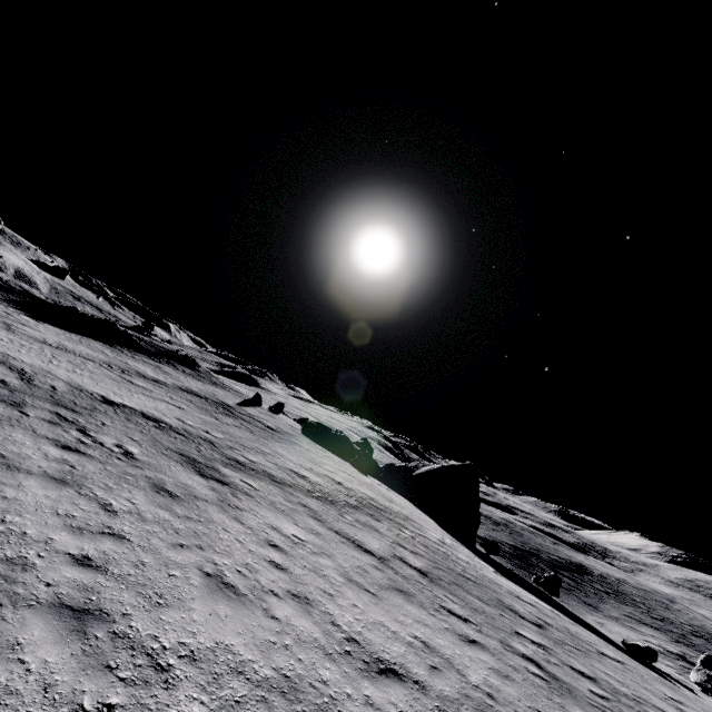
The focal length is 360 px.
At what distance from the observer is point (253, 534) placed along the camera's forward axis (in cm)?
964

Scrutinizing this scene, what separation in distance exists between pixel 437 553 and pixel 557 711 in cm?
868

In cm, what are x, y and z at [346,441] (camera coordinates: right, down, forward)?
(-111, 1003, 4197)

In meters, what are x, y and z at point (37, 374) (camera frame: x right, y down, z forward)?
(-13.59, 0.78, 15.18)

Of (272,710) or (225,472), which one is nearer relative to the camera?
(272,710)

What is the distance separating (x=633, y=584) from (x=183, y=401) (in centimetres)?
8334

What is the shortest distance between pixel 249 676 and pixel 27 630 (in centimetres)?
287

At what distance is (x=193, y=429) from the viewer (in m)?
18.3

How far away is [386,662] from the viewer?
6852mm

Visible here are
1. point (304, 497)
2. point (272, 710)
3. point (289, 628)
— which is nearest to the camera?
point (272, 710)

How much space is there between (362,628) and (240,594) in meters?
2.77

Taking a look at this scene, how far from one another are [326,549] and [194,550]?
182 inches

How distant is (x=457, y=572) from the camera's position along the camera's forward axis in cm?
1487

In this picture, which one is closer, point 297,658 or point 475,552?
point 297,658

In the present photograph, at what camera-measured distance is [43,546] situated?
18.7ft

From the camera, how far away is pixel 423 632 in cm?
866

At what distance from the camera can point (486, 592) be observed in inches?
547

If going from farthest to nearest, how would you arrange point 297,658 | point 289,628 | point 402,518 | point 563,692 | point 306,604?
point 402,518
point 563,692
point 306,604
point 289,628
point 297,658

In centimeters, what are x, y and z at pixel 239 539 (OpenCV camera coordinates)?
(-295, 465, 904)

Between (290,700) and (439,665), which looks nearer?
(290,700)

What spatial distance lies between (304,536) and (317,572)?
205cm

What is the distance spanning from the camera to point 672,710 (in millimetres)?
10688

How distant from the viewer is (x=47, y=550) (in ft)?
18.6
